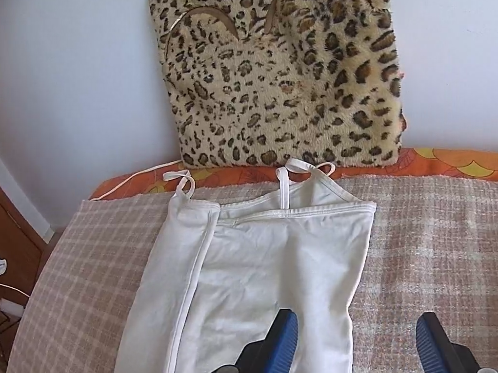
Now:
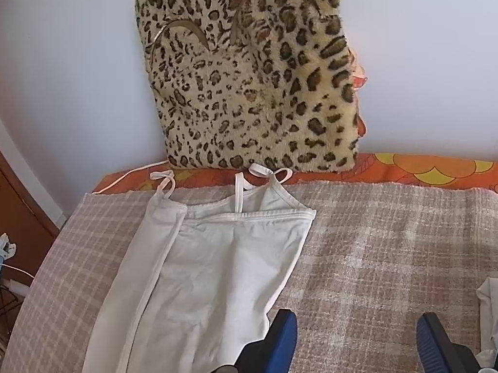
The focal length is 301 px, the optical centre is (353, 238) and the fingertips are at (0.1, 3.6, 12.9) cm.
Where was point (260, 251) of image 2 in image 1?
[324, 248]
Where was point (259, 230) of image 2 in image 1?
[315, 226]
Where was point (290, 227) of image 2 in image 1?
[352, 221]
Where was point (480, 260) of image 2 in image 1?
out of view
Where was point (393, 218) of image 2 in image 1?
[452, 209]
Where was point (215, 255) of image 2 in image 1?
[267, 256]
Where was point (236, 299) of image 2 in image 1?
[310, 300]
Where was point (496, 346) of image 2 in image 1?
out of view
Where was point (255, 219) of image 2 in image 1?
[309, 215]
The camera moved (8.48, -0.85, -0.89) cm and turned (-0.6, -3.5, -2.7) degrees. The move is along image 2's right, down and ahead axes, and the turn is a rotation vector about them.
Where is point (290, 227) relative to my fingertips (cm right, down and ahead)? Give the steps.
Match in image 1: (352, 221)
Lens distortion: small
Corrected for the turn = (352, 221) rotated by (0.6, 3.5, 2.7) degrees = (371, 218)
Disparity in x = 371 - 290 = 81 px
Pixels from centre = 371 - 353 = 18 px
Depth = (focal length × move right - pixels from centre × move ahead) / disparity = (301 × 8.48 - 18 × (-0.89)) / 81 = (2552.48 - (-16.02)) / 81 = 2568.5 / 81 = 31.7 cm
Right of the camera = (x - centre x) × depth / focal length = (290 - 353) × 31.7 / 301 = -6.6 cm
Down from the camera = (y - centre y) × depth / focal length = (227 - 238) × 31.7 / 301 = -1.2 cm
Offset = (right, down, depth) - fingertips = (-6.6, -1.2, 31.7) - (0.1, 3.6, 12.9) = (-6.7, -4.8, 18.8) cm
Is that point where the fingertips would close? no
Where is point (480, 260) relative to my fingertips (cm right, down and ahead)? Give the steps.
Match in image 1: out of view, so can't triangulate
Depth ≈ 26.6 cm
Right of the camera ≈ 11.9 cm
Down from the camera ≈ 2.1 cm
Offset = (right, down, depth) - fingertips = (11.9, 2.1, 26.6) - (0.1, 3.6, 12.9) = (11.8, -1.5, 13.7) cm
Is that point where the fingertips would close? no
